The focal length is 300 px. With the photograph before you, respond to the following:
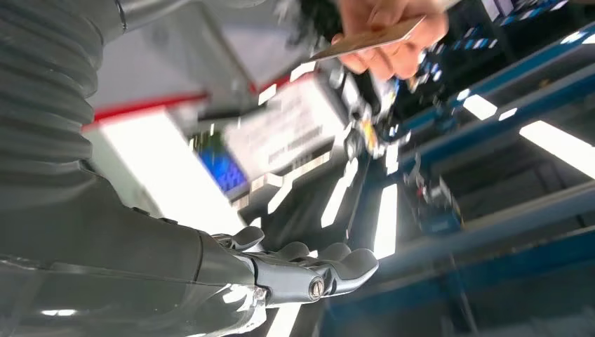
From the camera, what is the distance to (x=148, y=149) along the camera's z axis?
3.154m

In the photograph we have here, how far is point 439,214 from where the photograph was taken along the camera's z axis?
6.983 ft

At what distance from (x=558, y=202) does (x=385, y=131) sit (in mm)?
1164

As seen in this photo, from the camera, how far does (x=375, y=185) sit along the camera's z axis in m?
3.791

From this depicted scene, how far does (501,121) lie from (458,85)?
204.3 cm

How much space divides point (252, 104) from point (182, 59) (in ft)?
1.242

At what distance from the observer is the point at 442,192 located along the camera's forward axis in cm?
210.3

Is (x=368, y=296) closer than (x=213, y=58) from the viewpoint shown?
No

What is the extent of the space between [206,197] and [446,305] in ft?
8.695

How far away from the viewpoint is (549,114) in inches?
125.80

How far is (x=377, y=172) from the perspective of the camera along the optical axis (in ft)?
12.505

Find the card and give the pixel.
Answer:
(365, 39)

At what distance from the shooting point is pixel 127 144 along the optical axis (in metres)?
2.987

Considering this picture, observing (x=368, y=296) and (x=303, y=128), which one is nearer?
(x=368, y=296)

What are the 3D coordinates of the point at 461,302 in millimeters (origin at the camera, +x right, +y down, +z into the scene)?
(1111, 879, 2020)

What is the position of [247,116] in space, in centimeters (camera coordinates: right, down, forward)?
(-23.2, -26.6, 142.8)

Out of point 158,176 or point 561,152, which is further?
point 158,176

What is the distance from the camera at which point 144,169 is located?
3037 mm
